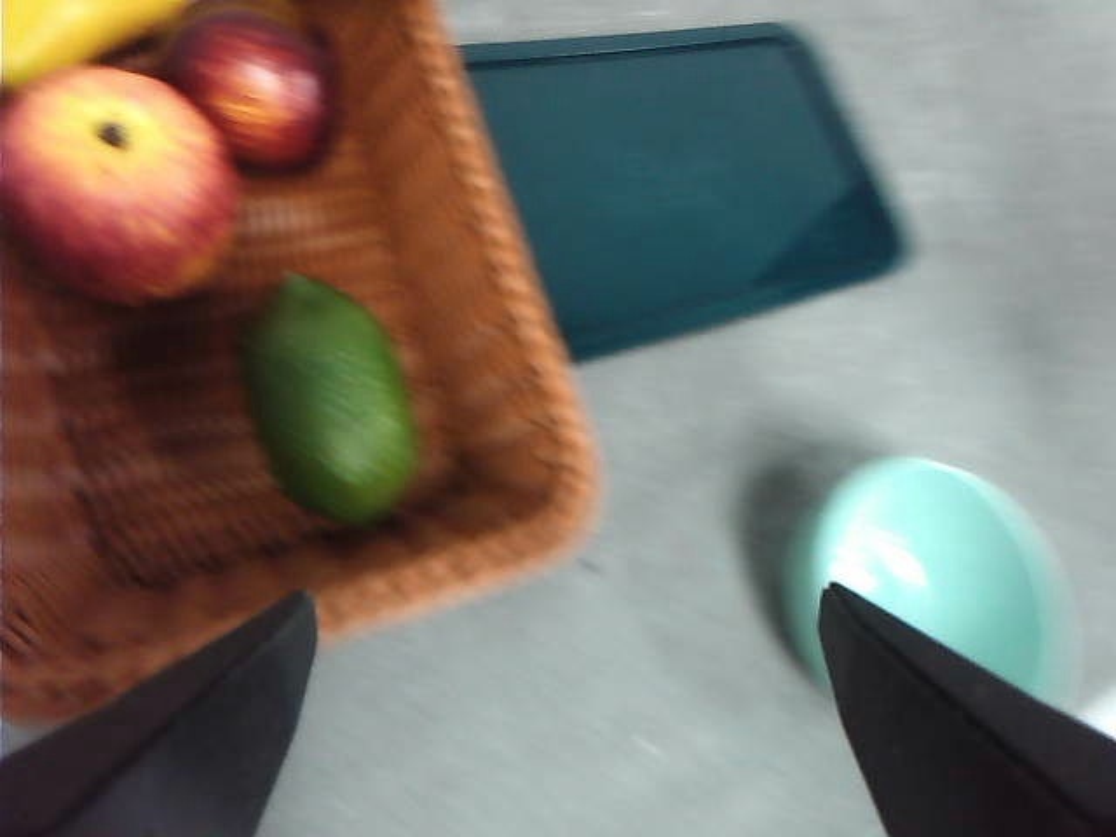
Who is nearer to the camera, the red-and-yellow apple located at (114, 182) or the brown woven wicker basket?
the red-and-yellow apple
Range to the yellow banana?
27.0 centimeters
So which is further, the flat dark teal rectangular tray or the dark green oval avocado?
the flat dark teal rectangular tray
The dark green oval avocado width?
5.0 centimeters
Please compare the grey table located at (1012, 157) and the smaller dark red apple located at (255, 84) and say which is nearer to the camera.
the smaller dark red apple
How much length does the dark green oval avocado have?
8.9 centimeters
